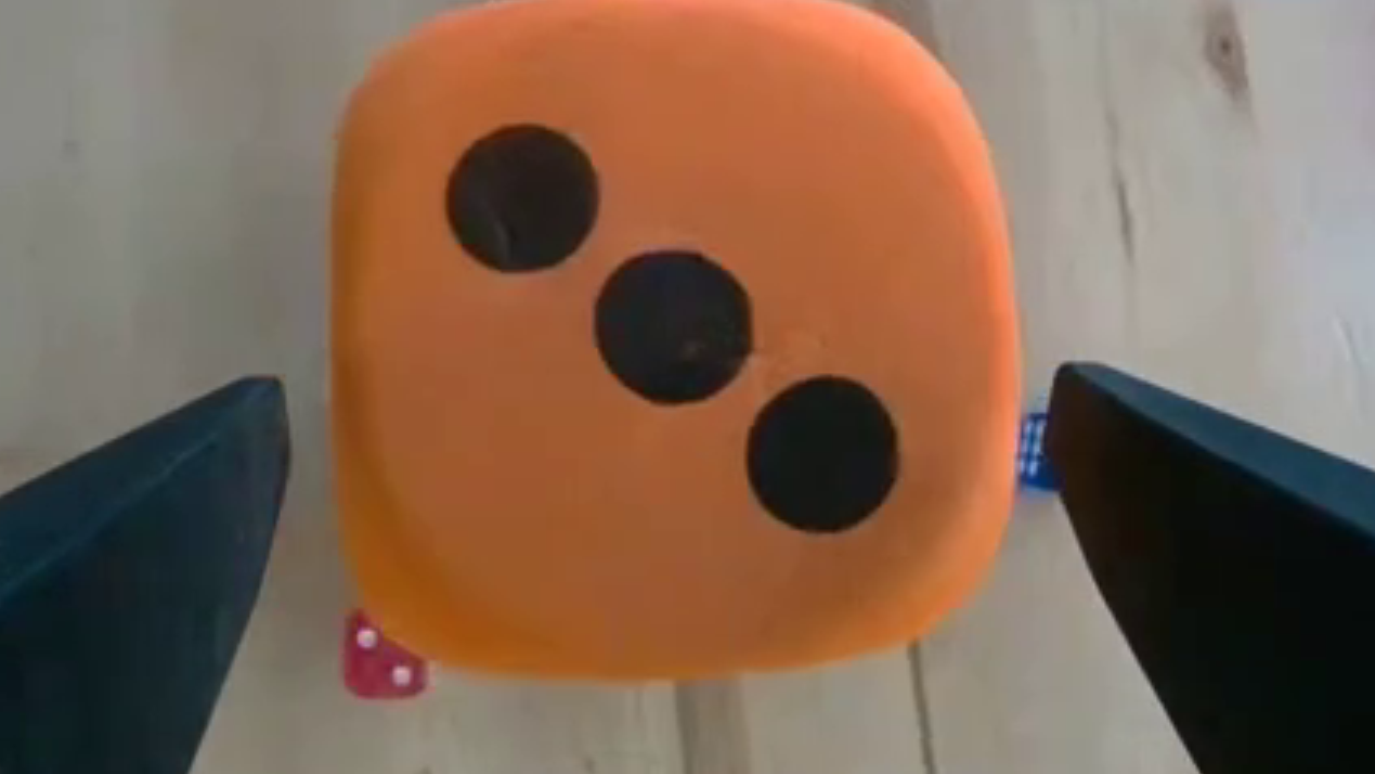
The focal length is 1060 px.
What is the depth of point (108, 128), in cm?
19.6
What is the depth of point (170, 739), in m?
0.083
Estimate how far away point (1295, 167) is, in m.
0.211
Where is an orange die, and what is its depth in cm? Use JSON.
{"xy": [671, 333], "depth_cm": 11.6}
